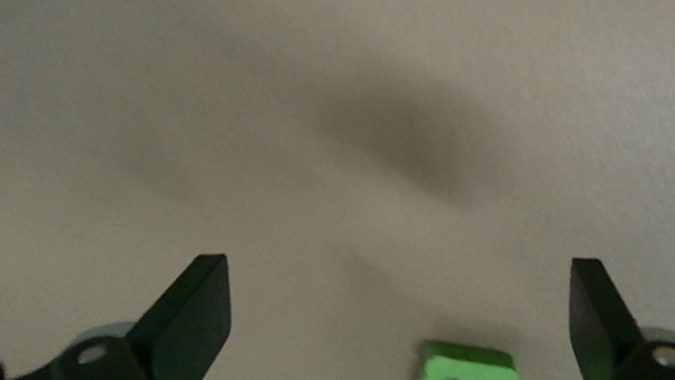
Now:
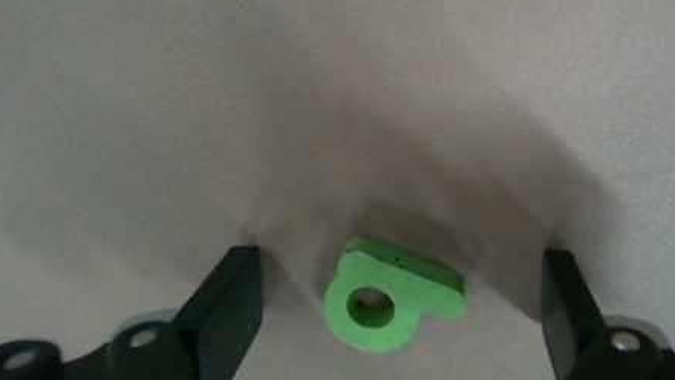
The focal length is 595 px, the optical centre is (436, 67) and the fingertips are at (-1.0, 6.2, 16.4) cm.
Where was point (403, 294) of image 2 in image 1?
[474, 379]
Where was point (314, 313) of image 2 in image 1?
out of view
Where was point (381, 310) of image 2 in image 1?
out of view
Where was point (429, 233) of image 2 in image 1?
[484, 331]
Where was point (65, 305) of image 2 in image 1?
out of view
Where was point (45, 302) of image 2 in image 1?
out of view
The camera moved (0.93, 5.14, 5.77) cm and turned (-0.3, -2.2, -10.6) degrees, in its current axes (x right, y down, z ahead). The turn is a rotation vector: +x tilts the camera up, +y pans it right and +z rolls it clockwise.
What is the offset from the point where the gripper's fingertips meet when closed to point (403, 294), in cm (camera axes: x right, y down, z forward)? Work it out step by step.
Match in image 1: (474, 379)
Lens distortion: small
With the camera's turn undone = (474, 379) rotated by (0.3, 2.2, 10.6) degrees = (439, 379)
Parallax in y = 379 − 294 = 85 px
Pixels from centre = 379 − 67 = 312 px
Depth = (focal length × move down − pixels from centre × move ahead) / parallax = (595 × 5.14 − 312 × 5.77) / 85 = (3058.3 − 1800.24) / 85 = 1258.06 / 85 = 14.8 cm
Right of the camera = (x − centre x) × depth / focal length = (403 − 436) × 14.8 / 595 = -0.8 cm
Down from the camera = (y − centre y) × depth / focal length = (294 − 67) × 14.8 / 595 = 5.6 cm
Offset = (right, down, depth) − fingertips = (-0.8, 5.6, 14.8) − (-1.0, 6.2, 16.4) = (0.2, -0.6, -1.6) cm
Is that point where the fingertips would close? yes
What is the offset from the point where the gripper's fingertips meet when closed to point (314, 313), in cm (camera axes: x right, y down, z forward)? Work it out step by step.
Match in image 1: out of view, so can't triangulate
Depth by eye ≈ 15.2 cm
Right of the camera = (x − centre x) × depth / focal length = (314 − 436) × 15.2 / 595 = -3.1 cm
Down from the camera = (y − centre y) × depth / focal length = (313 − 67) × 15.2 / 595 = 6.3 cm
Offset = (right, down, depth) − fingertips = (-3.1, 6.3, 15.2) − (-1.0, 6.2, 16.4) = (-2.1, 0.1, -1.2) cm
Is that point where the fingertips would close? maybe
